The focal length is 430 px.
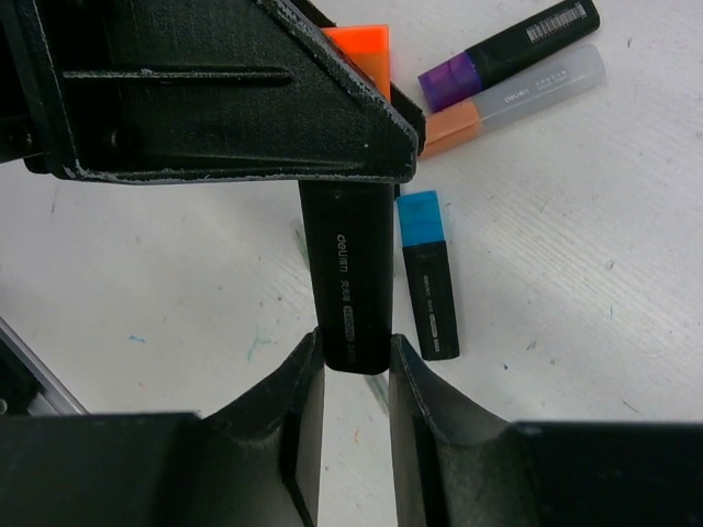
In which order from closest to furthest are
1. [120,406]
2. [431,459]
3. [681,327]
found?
[431,459], [681,327], [120,406]

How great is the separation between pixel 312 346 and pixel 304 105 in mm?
65

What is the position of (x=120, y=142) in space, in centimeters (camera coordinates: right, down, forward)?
(-5.9, -3.2, 10.6)

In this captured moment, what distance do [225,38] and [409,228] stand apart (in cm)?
18.6

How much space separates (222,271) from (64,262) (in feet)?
0.521

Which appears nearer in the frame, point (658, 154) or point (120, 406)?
point (658, 154)

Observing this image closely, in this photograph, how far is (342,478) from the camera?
29.7 centimetres

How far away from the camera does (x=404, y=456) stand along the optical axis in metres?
0.097

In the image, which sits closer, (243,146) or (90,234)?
(243,146)

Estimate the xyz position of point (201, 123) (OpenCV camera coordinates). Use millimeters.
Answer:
(-38, -35, 103)

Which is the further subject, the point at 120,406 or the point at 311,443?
the point at 120,406

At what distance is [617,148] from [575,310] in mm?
97

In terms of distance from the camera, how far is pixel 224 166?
105mm

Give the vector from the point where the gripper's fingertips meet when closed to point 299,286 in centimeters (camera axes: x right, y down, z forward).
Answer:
(-4.2, -0.7, 15.7)

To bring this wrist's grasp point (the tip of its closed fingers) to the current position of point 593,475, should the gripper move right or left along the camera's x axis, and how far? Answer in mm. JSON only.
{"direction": "right", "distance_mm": 18}

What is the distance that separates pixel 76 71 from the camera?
0.299 feet

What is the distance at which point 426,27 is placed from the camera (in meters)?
0.281

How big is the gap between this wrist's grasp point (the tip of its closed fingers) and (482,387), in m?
0.154

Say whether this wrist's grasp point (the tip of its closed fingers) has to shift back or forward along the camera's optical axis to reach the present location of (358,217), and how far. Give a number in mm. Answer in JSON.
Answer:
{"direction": "back", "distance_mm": 25}

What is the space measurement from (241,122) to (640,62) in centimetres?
25.3

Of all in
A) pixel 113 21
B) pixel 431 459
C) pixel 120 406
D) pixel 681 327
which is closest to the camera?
pixel 431 459

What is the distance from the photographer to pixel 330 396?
299 millimetres

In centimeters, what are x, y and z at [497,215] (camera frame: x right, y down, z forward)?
(8.5, -3.4, 26.8)

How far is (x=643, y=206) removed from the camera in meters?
0.245

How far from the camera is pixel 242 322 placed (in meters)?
0.319

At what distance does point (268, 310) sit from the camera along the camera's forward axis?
0.313 m

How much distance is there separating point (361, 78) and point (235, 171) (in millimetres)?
37
